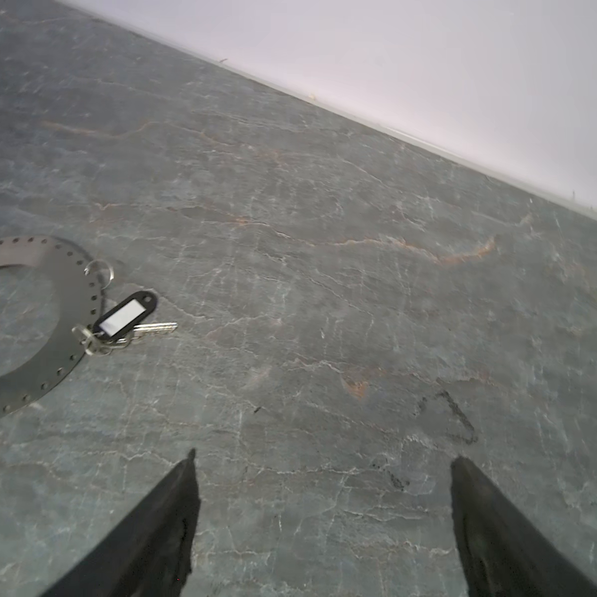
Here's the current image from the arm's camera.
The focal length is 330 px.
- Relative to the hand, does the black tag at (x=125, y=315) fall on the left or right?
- Left, I think.
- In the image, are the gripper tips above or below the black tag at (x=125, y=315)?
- The gripper tips appear below the black tag at (x=125, y=315) in the image.
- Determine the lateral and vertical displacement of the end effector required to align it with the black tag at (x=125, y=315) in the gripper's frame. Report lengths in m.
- It's 0.155 metres left and 0.044 metres down.
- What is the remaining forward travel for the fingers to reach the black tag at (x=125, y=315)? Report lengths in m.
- Around 0.161 metres forward.
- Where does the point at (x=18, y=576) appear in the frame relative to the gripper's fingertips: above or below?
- The point at (x=18, y=576) appears below the gripper's fingertips in the frame.
